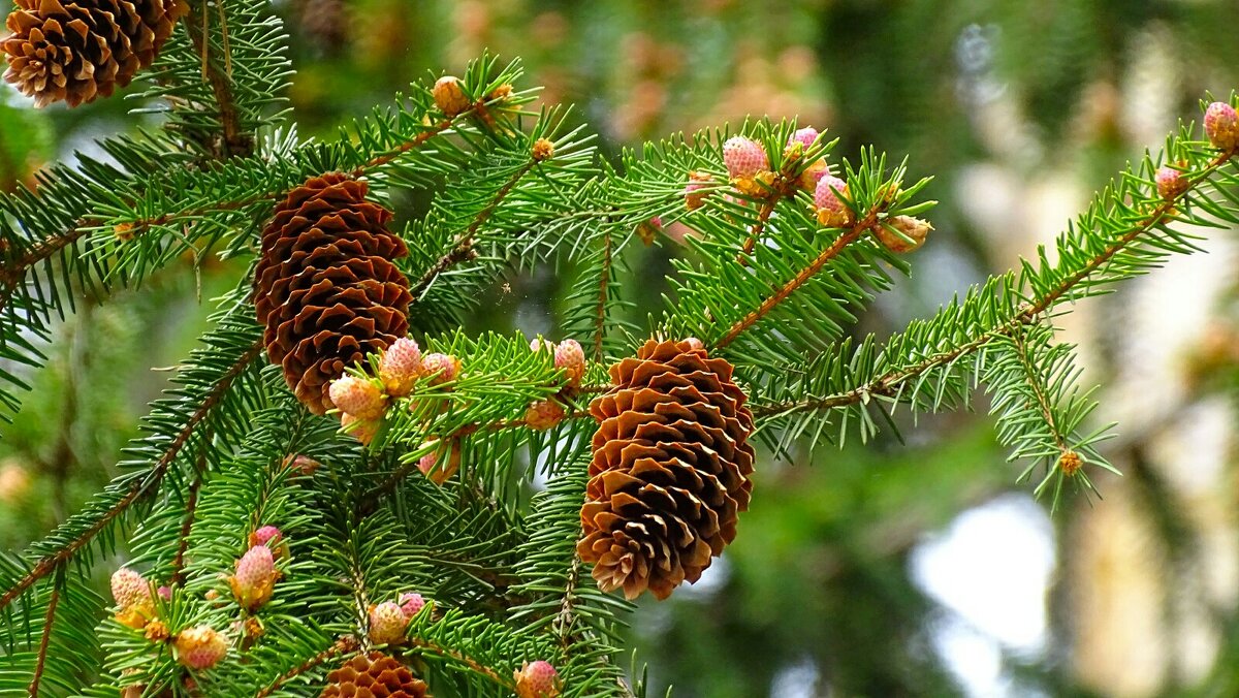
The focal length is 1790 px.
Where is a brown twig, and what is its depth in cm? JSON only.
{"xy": [799, 278], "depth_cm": 51.6}
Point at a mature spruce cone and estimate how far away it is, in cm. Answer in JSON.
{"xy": [665, 469], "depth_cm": 47.7}
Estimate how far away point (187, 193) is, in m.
0.536
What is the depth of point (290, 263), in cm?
52.4
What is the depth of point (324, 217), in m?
0.530
